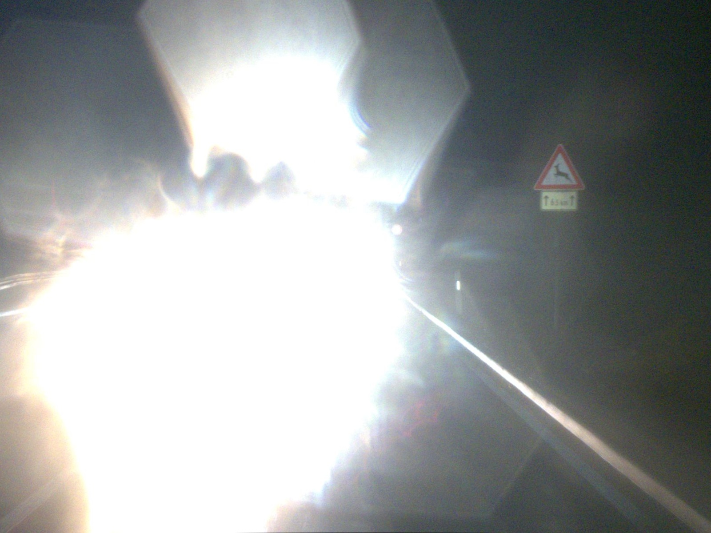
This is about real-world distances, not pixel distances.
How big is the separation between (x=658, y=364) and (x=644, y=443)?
5.06 meters

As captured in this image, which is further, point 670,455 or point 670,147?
point 670,147

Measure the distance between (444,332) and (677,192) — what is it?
515 centimetres

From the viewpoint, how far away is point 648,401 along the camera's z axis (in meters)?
15.7

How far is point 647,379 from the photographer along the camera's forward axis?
1636 centimetres

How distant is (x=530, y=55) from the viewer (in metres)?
24.2

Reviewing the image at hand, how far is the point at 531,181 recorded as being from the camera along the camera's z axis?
2439cm

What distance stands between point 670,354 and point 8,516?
1001 cm

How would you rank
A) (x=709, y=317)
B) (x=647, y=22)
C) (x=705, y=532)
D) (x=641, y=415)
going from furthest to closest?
1. (x=647, y=22)
2. (x=709, y=317)
3. (x=641, y=415)
4. (x=705, y=532)

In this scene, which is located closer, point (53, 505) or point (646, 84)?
point (53, 505)

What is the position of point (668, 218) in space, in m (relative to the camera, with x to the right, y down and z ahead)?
(5.45, -0.83, 26.55)

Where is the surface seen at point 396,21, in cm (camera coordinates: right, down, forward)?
(119, -710, 4447)

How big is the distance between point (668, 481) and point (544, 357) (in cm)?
1137

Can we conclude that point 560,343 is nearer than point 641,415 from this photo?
No

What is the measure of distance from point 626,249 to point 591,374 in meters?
11.7

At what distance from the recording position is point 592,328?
78.1 ft

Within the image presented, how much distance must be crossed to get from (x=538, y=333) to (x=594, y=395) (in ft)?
30.3

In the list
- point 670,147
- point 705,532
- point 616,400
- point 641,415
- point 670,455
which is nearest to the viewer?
point 705,532

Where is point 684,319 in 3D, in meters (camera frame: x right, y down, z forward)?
(4.33, 0.69, 20.04)

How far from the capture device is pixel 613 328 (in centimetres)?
2261

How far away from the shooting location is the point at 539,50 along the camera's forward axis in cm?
2422

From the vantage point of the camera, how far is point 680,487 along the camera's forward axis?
370 inches

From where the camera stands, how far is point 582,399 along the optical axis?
14.6 meters
